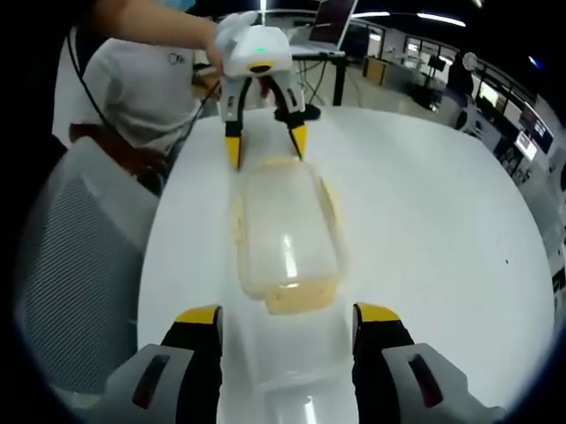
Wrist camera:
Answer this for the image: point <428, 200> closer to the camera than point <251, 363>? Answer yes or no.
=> no
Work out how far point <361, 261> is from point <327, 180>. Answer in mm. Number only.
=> 121
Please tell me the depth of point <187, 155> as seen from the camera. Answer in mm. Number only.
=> 298
